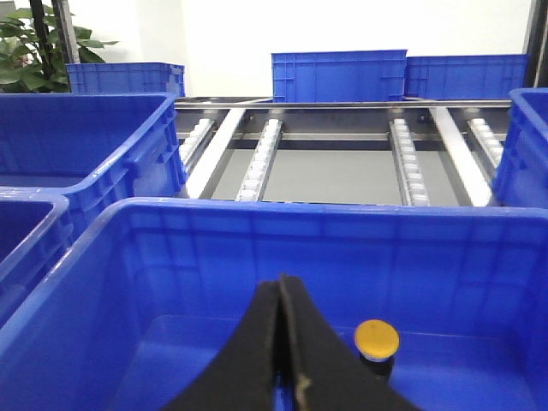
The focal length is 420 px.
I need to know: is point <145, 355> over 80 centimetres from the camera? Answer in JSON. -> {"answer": false}
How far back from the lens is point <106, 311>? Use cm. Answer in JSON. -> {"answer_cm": 40.2}
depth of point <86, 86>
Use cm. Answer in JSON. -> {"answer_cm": 184.0}
